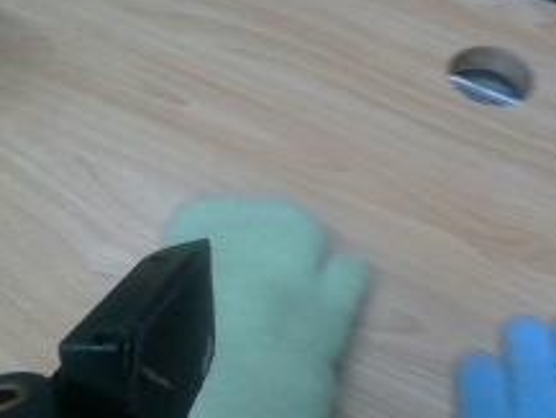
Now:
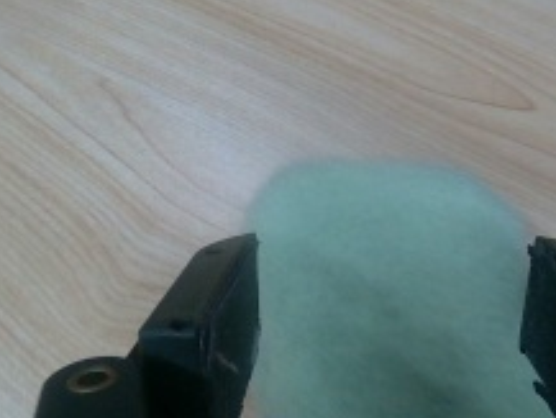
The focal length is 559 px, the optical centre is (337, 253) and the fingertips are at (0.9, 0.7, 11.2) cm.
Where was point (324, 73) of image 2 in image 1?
[219, 151]
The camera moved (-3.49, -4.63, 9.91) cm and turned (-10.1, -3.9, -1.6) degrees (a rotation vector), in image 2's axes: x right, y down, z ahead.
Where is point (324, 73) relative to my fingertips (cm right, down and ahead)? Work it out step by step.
Match in image 1: (219, 151)
Lens distortion: small
Without the rotation = (219, 151) rotated by (10.1, 3.9, 1.6) degrees = (258, 44)
Disparity in x = 258 - 324 = -66 px
Pixels from centre = 258 - 337 = -79 px
Depth = (focal length · move right - pixels from centre · move ahead) / disparity = (559 · (-3.49) - (-79) · 9.91) / (-66) = (-1950.91 - (-782.89)) / (-66) = -1168.02 / (-66) = 17.7 cm
Right of the camera = (x - centre x) · depth / focal length = (324 - 337) · 17.7 / 559 = -0.4 cm
Down from the camera = (y - centre y) · depth / focal length = (73 - 253) · 17.7 / 559 = -5.7 cm
Offset = (right, down, depth) - fingertips = (-0.4, -5.7, 17.7) - (0.9, 0.7, 11.2) = (-1.3, -6.4, 6.5) cm
If I closed now, would that point be between the fingertips? no
